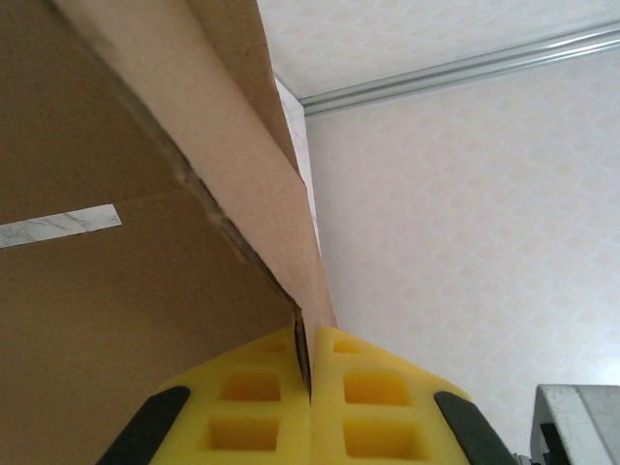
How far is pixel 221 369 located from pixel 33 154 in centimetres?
13.6

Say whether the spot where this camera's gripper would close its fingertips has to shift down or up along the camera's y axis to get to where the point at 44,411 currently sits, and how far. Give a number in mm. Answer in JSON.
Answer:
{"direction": "down", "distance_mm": 49}

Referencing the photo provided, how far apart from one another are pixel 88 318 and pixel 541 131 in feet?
2.48

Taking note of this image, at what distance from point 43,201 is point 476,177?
0.70 m

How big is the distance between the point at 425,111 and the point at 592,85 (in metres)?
0.28

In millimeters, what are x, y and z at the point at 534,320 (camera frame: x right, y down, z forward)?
(403, 160, 672)

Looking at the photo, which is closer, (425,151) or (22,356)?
(22,356)

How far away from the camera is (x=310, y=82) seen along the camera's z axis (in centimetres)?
72.2

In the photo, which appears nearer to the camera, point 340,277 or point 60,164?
point 60,164

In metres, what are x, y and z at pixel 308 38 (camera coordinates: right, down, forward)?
(0.000, -0.290, 0.569)

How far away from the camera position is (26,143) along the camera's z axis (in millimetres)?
149

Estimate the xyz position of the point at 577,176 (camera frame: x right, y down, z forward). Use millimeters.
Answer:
(470, -95, 655)

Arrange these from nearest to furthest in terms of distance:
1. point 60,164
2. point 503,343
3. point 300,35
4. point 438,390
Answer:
point 438,390 → point 60,164 → point 300,35 → point 503,343

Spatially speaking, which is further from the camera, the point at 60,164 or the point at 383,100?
the point at 383,100

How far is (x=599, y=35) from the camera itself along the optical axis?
2.079 feet

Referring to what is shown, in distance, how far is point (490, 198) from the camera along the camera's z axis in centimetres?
70.0

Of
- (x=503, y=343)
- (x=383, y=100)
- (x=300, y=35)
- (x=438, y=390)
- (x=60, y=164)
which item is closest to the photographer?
(x=438, y=390)

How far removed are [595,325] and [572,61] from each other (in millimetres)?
462

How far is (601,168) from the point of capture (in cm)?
64.5

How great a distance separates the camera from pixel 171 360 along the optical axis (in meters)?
0.17

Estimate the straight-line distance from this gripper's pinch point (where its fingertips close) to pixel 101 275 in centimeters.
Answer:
11.5

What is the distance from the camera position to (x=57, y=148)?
0.15 metres

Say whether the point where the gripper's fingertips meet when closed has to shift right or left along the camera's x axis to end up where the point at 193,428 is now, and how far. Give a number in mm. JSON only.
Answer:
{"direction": "left", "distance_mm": 18}

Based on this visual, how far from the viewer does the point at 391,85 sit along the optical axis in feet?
2.43

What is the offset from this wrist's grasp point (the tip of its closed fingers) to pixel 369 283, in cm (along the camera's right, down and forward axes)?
(12.1, 7.5, 66.7)

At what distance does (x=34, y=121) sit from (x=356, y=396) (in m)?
0.16

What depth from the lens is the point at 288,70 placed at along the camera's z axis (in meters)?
0.66
